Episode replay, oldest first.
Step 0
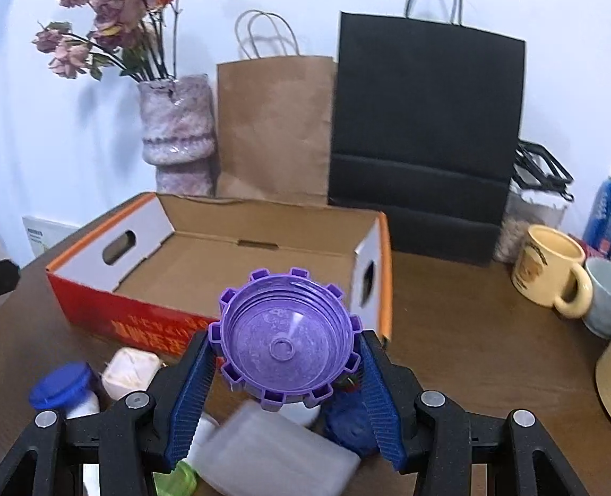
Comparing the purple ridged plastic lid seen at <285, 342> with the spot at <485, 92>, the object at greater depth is the spot at <485, 92>.
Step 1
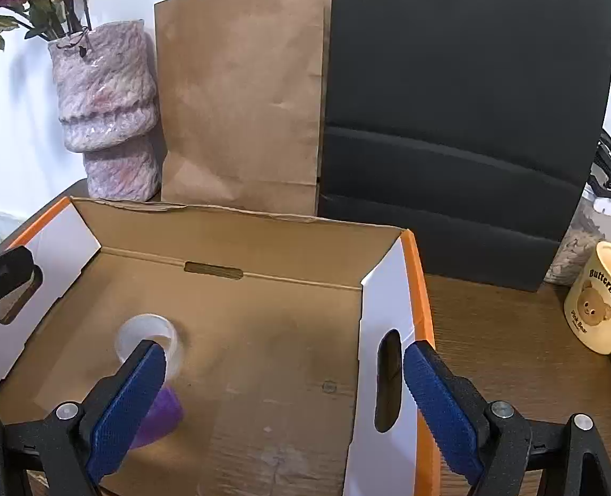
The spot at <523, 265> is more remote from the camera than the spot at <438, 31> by 3.3 inches.
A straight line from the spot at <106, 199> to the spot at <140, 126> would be 4.4 inches long.
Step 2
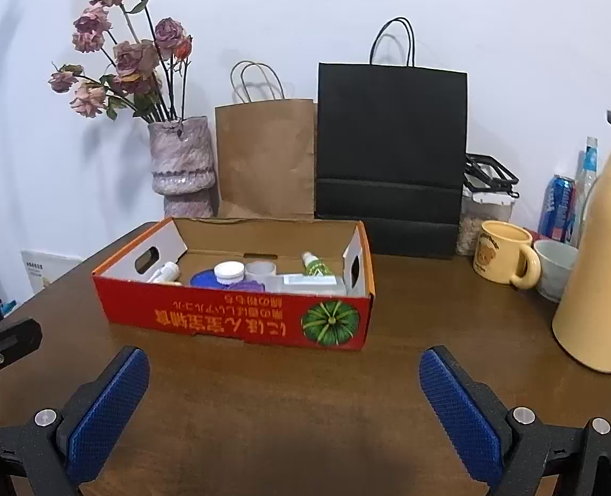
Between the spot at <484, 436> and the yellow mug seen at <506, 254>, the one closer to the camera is the spot at <484, 436>.
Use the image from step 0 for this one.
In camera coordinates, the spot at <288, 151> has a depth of 18.7 inches.
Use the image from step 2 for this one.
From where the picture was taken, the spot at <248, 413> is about 9.9 inches away.
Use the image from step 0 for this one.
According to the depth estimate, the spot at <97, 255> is 12.7 inches from the camera.
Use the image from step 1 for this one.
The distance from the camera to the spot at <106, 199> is 10.3 inches.
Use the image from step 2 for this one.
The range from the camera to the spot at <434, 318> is 14.9 inches.
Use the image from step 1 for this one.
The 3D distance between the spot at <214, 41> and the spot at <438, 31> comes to 8.4 inches.
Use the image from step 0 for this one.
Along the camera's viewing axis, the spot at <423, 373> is 10.4 inches out.
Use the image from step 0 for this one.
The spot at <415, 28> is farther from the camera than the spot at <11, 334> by 2.8 inches.
